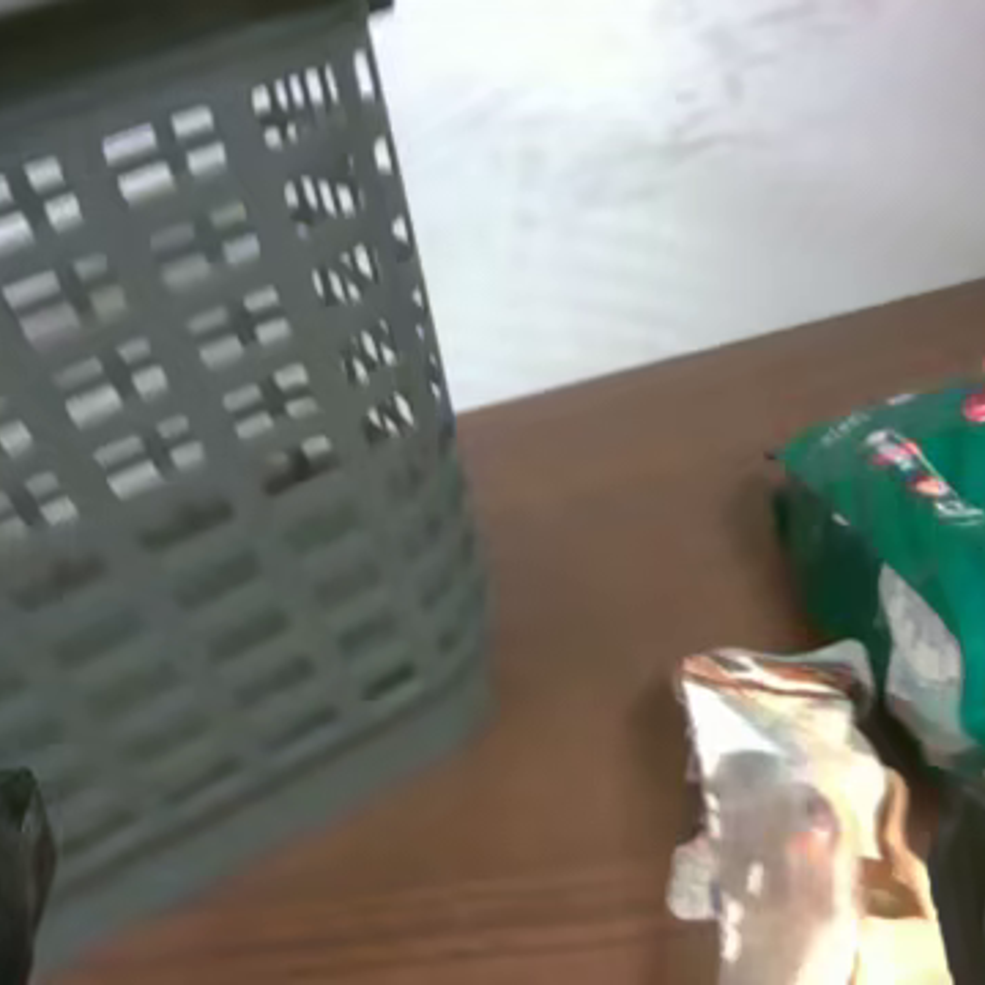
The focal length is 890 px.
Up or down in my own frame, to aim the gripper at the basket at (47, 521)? Down
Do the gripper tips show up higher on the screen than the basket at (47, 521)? No
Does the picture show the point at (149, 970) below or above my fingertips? Below
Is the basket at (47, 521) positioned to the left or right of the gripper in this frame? Left
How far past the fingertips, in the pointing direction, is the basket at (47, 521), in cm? 13.9 cm
